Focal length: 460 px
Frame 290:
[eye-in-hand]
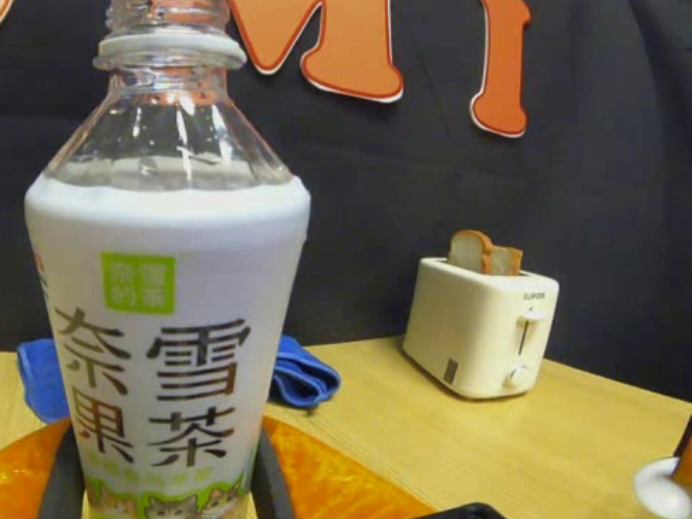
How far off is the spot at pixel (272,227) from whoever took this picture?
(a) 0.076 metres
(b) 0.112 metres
(a) 0.076 metres
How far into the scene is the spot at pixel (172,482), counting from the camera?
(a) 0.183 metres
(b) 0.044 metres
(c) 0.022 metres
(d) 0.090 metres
(d) 0.090 metres
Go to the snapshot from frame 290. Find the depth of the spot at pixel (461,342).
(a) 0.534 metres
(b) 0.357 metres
(a) 0.534 metres
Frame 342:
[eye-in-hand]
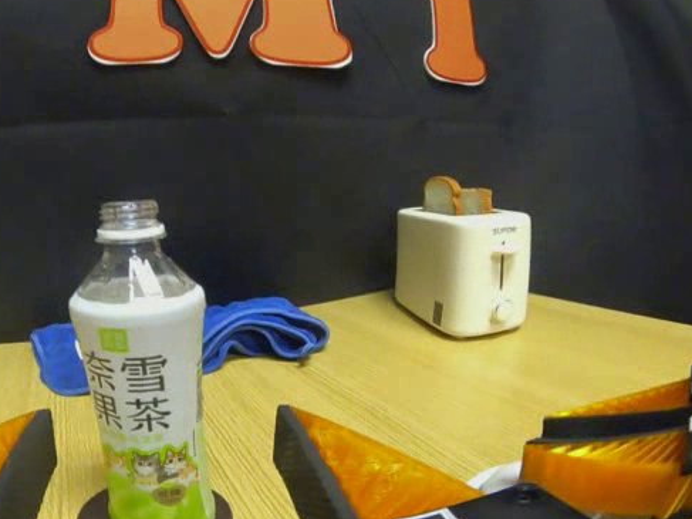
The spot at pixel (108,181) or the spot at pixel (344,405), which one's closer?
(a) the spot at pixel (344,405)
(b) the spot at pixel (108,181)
(a) the spot at pixel (344,405)
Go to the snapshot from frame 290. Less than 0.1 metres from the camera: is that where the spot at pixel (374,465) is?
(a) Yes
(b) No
(b) No
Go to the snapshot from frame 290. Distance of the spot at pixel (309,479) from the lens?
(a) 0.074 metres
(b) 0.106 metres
(b) 0.106 metres
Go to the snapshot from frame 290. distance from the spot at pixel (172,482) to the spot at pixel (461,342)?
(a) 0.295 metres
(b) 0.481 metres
(b) 0.481 metres
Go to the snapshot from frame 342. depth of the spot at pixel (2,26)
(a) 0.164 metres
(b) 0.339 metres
(b) 0.339 metres
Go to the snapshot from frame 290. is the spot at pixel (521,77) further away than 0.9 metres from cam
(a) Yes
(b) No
(b) No
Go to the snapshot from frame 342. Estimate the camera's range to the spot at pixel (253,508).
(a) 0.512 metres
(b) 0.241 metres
(b) 0.241 metres
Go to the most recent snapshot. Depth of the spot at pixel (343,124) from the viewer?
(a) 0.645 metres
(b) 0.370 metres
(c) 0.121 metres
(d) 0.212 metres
(a) 0.645 metres
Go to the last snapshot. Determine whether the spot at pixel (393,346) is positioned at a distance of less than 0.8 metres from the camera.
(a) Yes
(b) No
(a) Yes
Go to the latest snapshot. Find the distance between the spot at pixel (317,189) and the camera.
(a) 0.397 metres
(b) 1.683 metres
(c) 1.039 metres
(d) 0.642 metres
(d) 0.642 metres
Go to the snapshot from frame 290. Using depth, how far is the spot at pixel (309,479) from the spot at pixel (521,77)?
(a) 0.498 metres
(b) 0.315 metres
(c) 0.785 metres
(c) 0.785 metres
